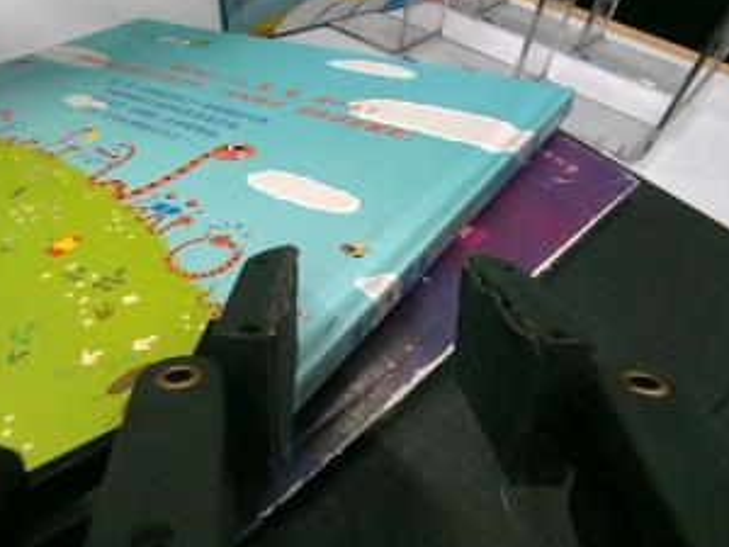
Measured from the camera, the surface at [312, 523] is 11.2 cm away.
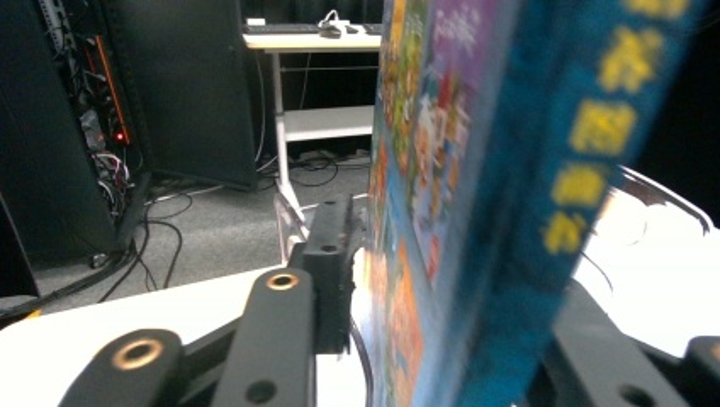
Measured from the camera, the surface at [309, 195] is 180.9 cm away.
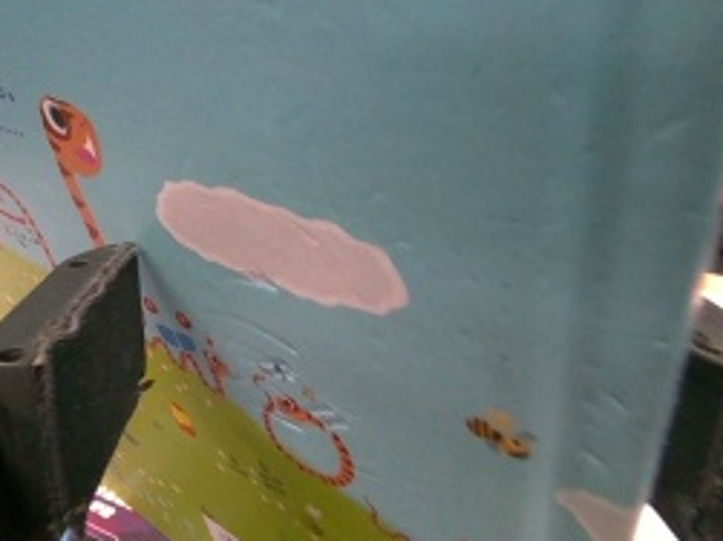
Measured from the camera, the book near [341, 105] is 7.0 cm away.
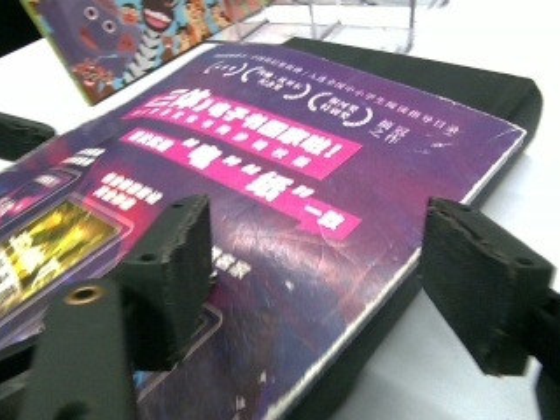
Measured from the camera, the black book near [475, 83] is 17.1 cm away.
